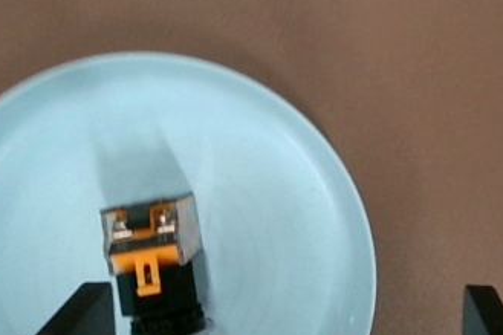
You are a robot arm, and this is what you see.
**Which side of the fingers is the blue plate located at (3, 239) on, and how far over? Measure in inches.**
4.8 inches left

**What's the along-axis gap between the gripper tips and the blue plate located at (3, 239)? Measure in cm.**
about 7.8 centimetres

